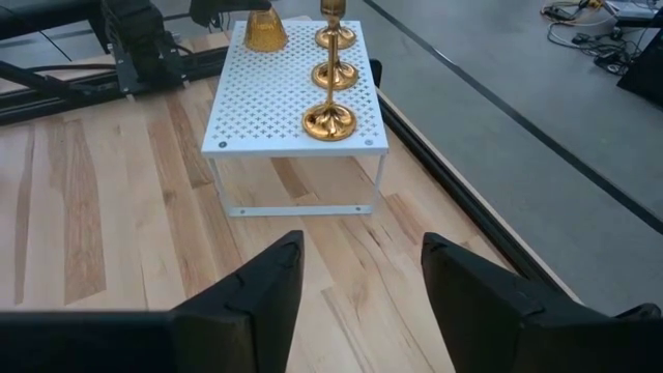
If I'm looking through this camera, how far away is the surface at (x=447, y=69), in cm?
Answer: 236 centimetres
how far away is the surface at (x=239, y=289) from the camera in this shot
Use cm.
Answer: 7 centimetres
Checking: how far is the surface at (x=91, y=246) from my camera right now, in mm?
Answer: 455 millimetres
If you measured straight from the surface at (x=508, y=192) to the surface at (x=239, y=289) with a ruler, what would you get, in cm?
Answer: 185 centimetres
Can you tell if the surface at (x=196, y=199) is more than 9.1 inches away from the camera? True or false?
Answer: true
